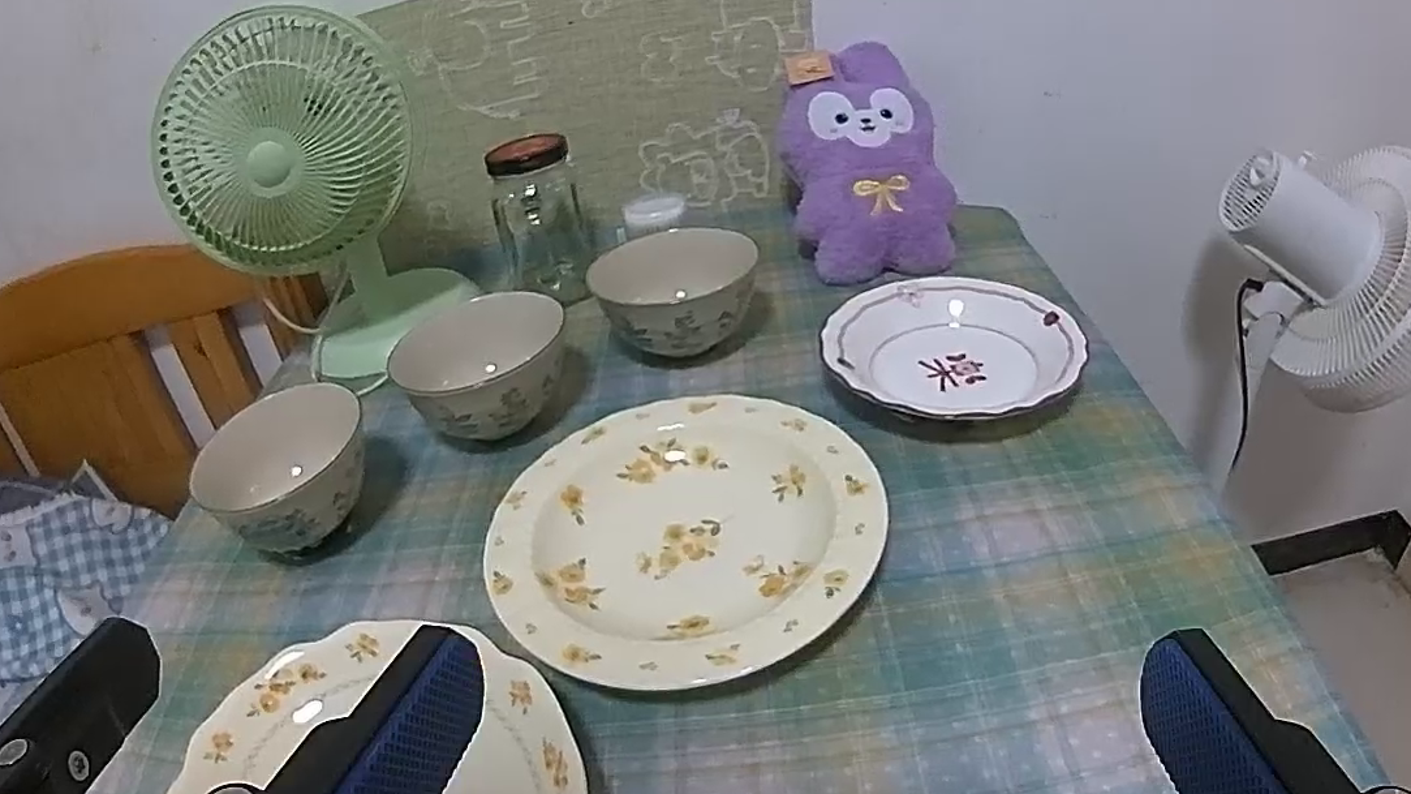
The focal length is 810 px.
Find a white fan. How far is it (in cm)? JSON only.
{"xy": [1369, 244], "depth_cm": 62.7}
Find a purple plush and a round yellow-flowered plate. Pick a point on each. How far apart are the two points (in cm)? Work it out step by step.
Purple plush: at (855, 133), depth ~ 63.9 cm
Round yellow-flowered plate: at (682, 545), depth ~ 41.8 cm
Difference across the image ~ 31.7 cm
Depth difference = 63.9 - 41.8 = 22.1 cm
Straight-line distance = sqrt(difference across the image**2 + depth difference**2) = sqrt(31.7**2 + 22.1**2) = 38.6 cm
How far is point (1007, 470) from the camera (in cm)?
45.6
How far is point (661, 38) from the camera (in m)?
0.675
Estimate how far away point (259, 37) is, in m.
0.417
